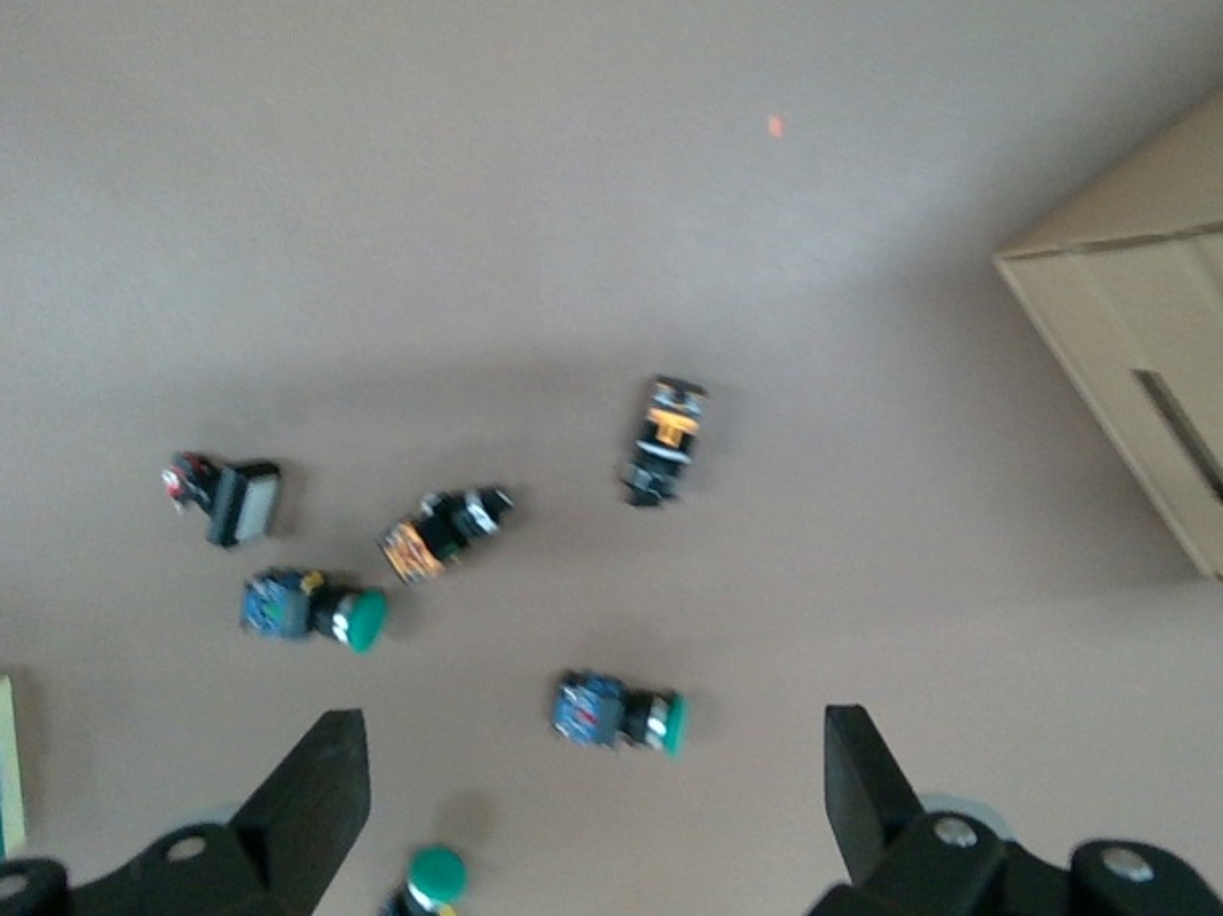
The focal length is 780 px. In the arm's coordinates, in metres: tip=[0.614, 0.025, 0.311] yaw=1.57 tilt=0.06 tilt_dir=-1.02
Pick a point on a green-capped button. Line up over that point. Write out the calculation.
Green-capped button: at (617, 716)
Going straight down, the gripper lands at: (649, 468)
Gap right in the picture ~ -0.021 m
Gap up in the picture ~ -0.153 m
Picture right, in the arm's axes = (cos(yaw), sin(yaw)) = (cos(1.57), sin(1.57)) = (0.001, 1.000)
Picture up, in the arm's axes = (-sin(yaw), cos(yaw)) = (-1.000, 0.001)
Move = gap right * picture right + gap up * picture up = -0.021 * (0.001, 1.000) + (-0.153) * (-1.000, 0.001) = (0.153, -0.021) m
Goal = tip + move = (0.614, 0.025) + (0.153, -0.021) = (0.767, 0.004) m
Distance to move = sqrt(0.153**2 + (-0.021)**2) = 0.154 m
Lined up before moving (within 0.02 m)? 0.154 >= 0.02, so no
